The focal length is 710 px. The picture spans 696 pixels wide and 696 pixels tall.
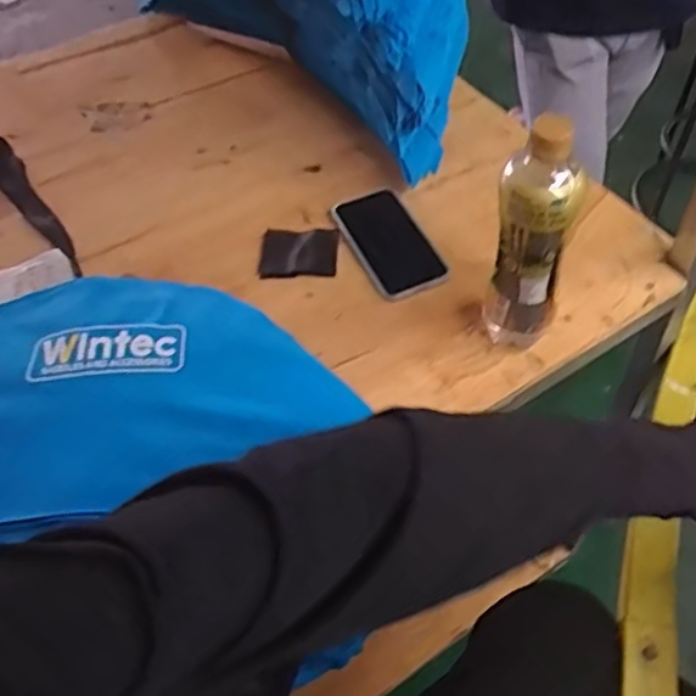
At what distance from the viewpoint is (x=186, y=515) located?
0.303m

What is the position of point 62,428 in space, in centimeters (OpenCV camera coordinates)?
(-23.0, 6.6, 60.6)

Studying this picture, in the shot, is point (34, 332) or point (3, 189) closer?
point (34, 332)

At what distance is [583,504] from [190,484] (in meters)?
0.228

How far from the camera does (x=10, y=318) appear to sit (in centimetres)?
66.5

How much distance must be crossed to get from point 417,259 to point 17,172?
45.3 cm

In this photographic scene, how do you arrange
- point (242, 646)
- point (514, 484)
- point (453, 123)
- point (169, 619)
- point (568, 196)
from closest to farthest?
point (169, 619)
point (242, 646)
point (514, 484)
point (568, 196)
point (453, 123)

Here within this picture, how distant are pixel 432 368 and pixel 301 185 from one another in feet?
0.959

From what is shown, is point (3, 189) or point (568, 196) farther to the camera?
point (3, 189)

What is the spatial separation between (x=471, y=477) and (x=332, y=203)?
0.469 m

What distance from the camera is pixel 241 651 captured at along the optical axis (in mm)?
320

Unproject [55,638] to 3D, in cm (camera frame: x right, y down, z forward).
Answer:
(-9.3, 9.3, 23.9)

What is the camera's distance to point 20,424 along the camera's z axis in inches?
23.85

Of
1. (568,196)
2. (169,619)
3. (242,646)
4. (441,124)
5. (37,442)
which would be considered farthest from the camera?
(441,124)

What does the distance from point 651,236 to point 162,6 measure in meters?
0.794

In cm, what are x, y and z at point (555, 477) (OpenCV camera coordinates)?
(11.5, 7.1, 38.2)

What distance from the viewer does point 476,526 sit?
14.43 inches

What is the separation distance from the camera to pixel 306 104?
35.21 inches

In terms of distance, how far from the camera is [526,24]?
1.140m

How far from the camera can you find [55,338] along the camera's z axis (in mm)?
628

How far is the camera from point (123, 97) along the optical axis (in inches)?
36.03

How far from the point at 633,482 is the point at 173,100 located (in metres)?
0.751

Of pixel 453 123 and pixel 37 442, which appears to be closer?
pixel 37 442
